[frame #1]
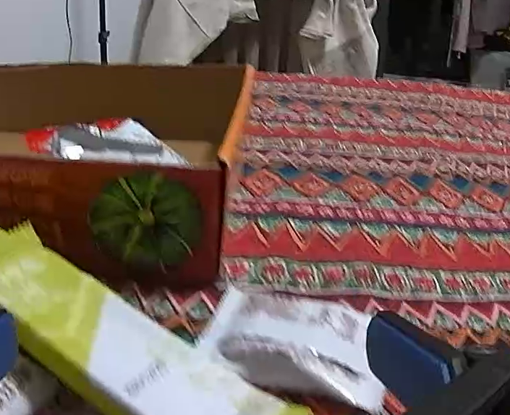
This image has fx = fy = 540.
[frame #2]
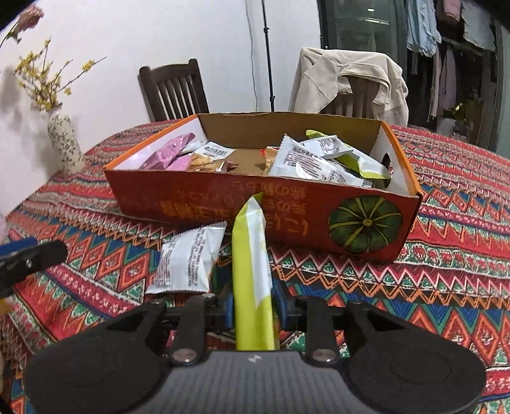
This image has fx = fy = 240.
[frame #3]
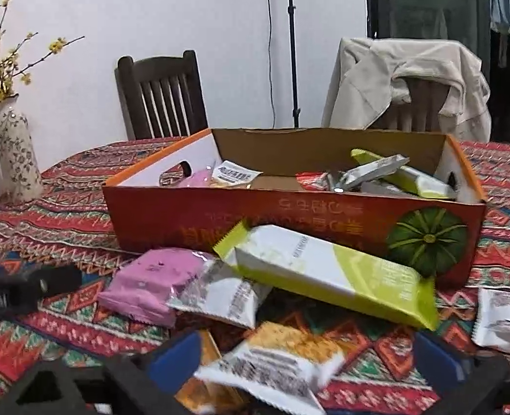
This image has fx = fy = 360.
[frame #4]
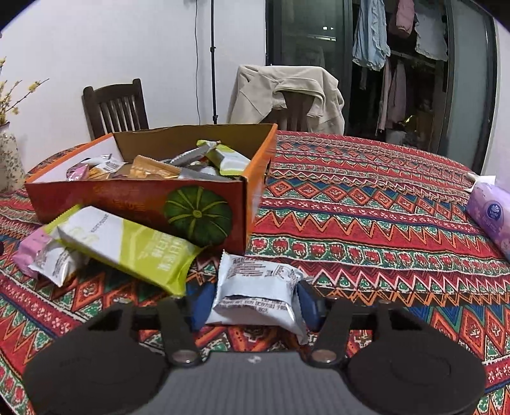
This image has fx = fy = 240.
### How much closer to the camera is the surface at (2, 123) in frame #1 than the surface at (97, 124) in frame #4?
0.269 meters.

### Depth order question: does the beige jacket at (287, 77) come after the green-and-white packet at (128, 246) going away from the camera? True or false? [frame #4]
True.

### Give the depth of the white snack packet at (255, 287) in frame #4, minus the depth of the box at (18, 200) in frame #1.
-0.132 meters.

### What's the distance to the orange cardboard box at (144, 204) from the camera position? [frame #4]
Roughly 0.184 meters.

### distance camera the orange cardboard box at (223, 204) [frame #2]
Roughly 0.204 meters.

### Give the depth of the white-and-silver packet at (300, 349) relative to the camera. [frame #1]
Roughly 0.218 meters.

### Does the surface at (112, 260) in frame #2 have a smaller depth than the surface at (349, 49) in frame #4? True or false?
True.

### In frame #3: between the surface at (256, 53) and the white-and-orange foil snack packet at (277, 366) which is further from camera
The surface at (256, 53).

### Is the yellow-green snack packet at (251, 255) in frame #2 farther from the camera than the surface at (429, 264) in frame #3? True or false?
False.

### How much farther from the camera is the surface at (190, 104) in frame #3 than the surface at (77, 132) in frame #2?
0.716 meters.

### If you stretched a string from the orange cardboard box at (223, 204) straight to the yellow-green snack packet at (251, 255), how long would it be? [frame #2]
Roughly 0.085 meters.

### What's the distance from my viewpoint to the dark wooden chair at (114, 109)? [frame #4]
Roughly 0.847 meters.

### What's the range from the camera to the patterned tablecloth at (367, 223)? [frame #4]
Roughly 0.242 meters.

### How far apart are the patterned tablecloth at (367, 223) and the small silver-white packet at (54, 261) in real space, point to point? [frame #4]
Roughly 0.316 meters.

